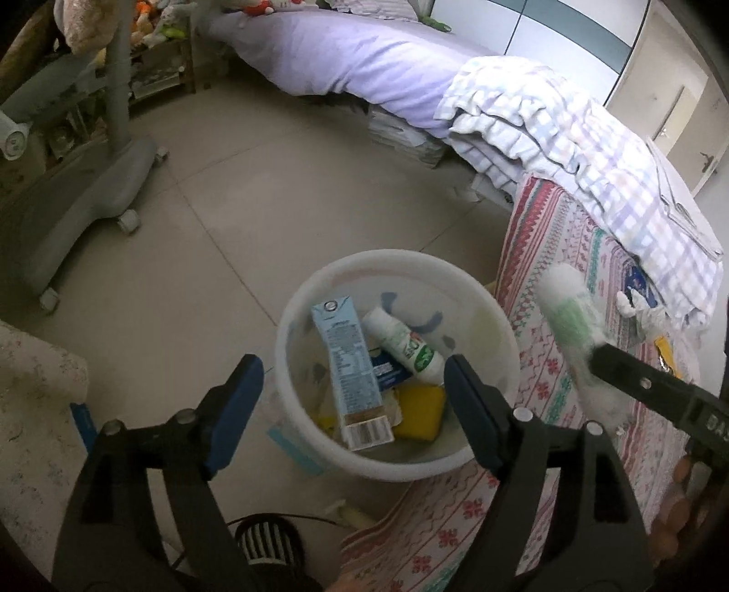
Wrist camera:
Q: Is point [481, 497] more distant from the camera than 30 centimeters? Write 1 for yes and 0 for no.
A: 0
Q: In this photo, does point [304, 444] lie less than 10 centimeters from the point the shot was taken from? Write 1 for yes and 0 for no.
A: 0
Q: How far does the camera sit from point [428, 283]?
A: about 25.5 centimeters
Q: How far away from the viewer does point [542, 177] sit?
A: about 34.6 centimeters
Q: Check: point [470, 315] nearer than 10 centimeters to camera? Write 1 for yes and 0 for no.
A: 0
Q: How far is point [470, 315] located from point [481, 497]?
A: about 15.6 centimeters
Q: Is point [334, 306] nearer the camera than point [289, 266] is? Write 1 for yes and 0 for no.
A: 1
